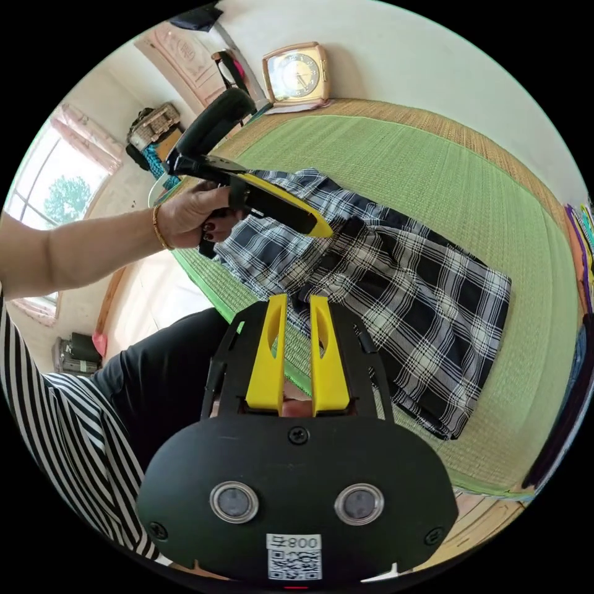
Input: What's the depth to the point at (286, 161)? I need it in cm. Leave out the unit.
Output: 35.4
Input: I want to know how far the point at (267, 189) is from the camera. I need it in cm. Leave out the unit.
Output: 14.1
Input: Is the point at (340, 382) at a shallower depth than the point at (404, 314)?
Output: yes
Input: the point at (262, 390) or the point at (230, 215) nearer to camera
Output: point at (262, 390)
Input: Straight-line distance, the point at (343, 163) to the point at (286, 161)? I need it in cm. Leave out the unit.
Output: 15.0
